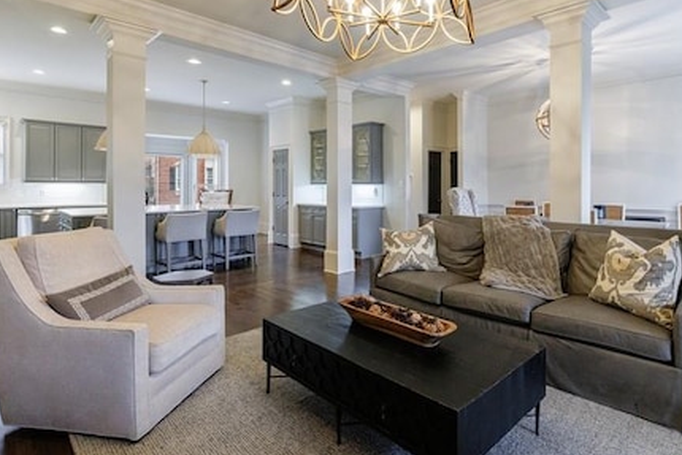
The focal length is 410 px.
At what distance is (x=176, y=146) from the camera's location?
928cm

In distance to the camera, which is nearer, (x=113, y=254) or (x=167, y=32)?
(x=113, y=254)

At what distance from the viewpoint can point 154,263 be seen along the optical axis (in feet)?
19.5

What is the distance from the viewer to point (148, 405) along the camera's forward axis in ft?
7.41

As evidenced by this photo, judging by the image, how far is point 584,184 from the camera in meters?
3.17

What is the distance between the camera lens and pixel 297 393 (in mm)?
2617

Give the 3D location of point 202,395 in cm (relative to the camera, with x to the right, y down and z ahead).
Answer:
(-79, 97, 265)

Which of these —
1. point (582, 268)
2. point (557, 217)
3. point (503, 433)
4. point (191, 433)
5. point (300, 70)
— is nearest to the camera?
point (503, 433)

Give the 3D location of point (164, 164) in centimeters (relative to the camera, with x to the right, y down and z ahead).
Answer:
(-377, -145, 939)

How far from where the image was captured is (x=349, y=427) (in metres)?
2.25

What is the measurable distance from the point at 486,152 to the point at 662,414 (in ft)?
20.6

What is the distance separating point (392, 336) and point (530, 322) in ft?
3.24

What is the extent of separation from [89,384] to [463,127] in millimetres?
6579

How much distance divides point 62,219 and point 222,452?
4.95m

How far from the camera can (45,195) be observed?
7.79 metres

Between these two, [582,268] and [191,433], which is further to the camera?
[582,268]

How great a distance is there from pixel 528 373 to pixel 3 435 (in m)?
2.61

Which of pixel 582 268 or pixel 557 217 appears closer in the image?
pixel 582 268

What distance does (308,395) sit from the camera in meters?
2.59

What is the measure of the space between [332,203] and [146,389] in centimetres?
395

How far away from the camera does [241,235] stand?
20.9 feet

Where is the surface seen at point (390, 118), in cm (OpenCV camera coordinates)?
(92, -195, 699)

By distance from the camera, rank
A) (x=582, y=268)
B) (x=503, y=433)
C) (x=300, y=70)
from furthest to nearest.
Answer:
(x=300, y=70), (x=582, y=268), (x=503, y=433)
